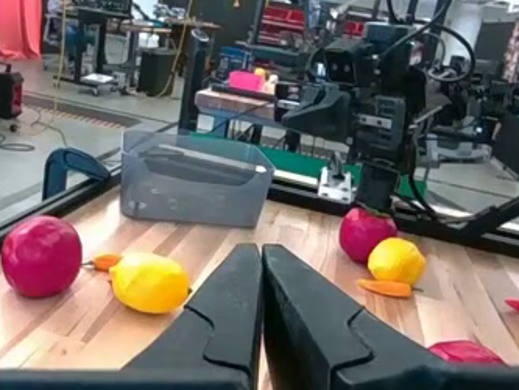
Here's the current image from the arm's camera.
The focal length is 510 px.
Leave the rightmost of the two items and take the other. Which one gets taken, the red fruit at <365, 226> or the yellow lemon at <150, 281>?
the yellow lemon
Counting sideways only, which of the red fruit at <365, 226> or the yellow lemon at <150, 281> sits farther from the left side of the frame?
the red fruit
